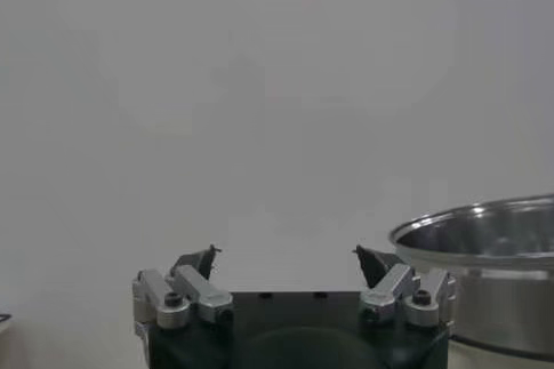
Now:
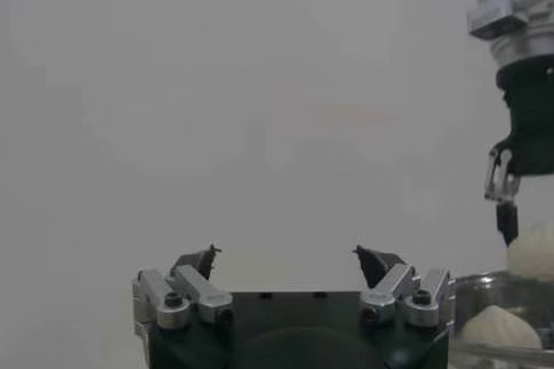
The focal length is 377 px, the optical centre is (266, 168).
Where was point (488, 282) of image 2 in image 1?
[479, 212]
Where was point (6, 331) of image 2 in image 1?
[16, 277]
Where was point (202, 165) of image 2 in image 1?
[198, 110]
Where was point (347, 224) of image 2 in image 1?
[343, 165]
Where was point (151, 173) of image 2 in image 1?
[146, 119]
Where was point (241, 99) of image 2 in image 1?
[234, 42]
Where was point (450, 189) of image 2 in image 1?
[444, 128]
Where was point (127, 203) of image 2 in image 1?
[124, 151]
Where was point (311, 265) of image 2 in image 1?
[308, 206]
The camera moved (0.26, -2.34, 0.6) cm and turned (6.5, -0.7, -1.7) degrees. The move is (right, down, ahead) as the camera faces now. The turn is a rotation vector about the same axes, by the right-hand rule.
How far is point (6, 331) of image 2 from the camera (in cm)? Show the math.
Same point in image 1: (16, 277)
Lens distortion: small
With the camera's turn undone = (16, 277) rotated by (-6.5, 0.7, 1.7) degrees = (9, 316)
Shift in y = 316 - 331 = -15 px
Pixels from centre = 316 - 168 = 148 px
Depth = (focal length * move down - pixels from centre * move ahead) / shift = (377 * (-2.34) - 148 * 0.6) / (-15) = (-882.18 - 88.8) / (-15) = -970.98 / (-15) = 64.7 cm
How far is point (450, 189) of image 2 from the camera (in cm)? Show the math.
Same point in image 1: (444, 128)
Lens distortion: small
With the camera's turn undone = (444, 128) rotated by (-6.5, 0.7, 1.7) degrees = (449, 176)
Shift in y = 176 - 189 = -13 px
Pixels from centre = 176 - 168 = 8 px
Depth = (focal length * move down - pixels from centre * move ahead) / shift = (377 * (-2.34) - 8 * 0.6) / (-13) = (-882.18 - 4.8) / (-13) = -886.98 / (-13) = 68.2 cm
